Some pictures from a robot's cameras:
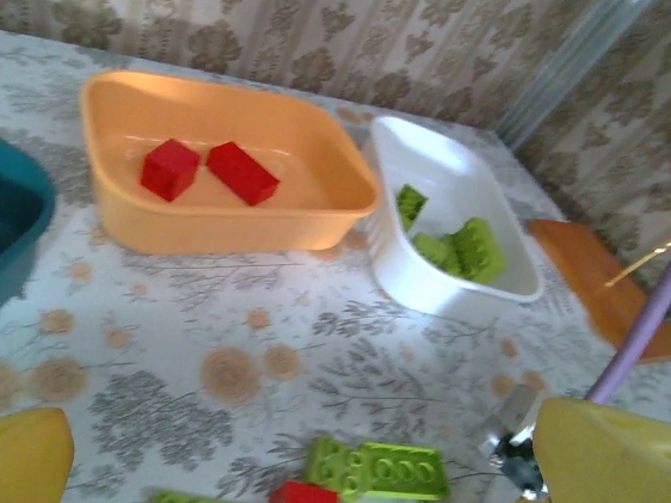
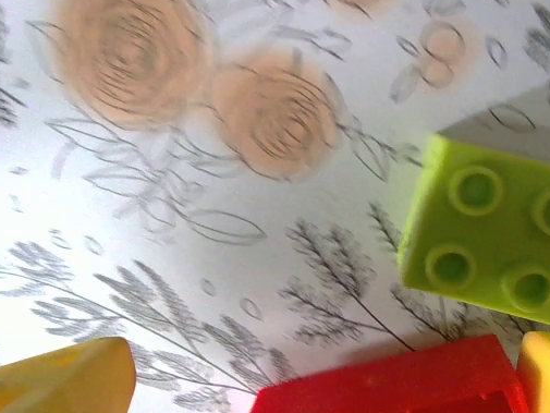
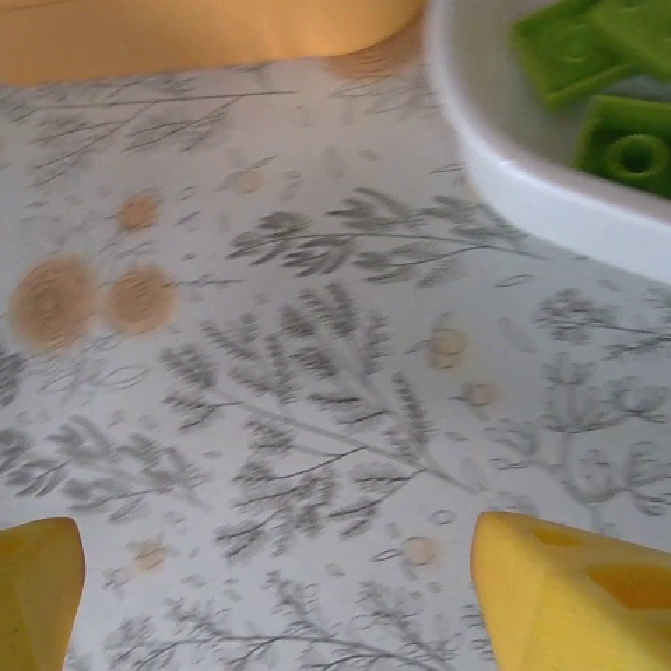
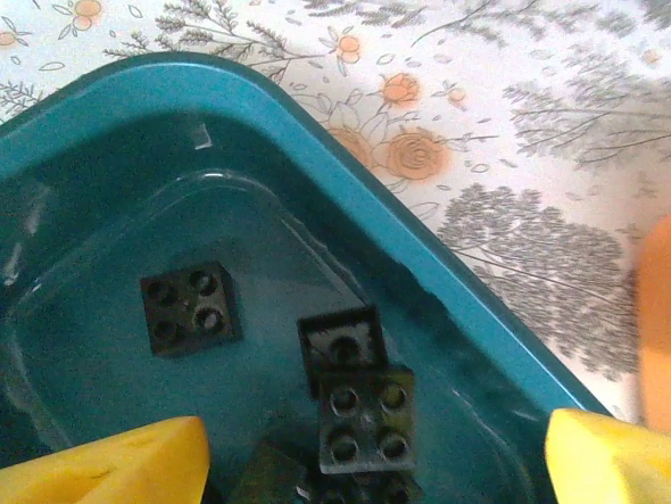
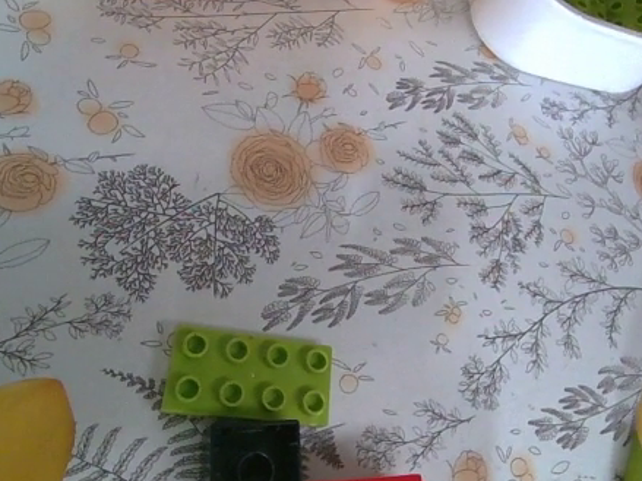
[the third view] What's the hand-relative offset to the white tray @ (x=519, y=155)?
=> Estimate: 5.6 centimeters to the right, 5.6 centimeters up and 6.1 centimeters forward.
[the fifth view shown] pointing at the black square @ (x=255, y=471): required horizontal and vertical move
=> 3.2 centimeters to the left and 9.8 centimeters down should do it.
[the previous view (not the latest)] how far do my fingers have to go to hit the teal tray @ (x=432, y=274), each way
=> 2.0 centimeters to the right, 0.7 centimeters up and 6.4 centimeters forward to get there.
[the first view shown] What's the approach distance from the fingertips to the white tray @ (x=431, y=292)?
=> About 27.5 centimeters.
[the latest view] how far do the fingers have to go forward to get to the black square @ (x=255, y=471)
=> Roughly 6.3 centimeters.
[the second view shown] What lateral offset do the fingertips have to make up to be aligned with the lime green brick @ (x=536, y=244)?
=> 4.4 centimeters to the right, roughly.
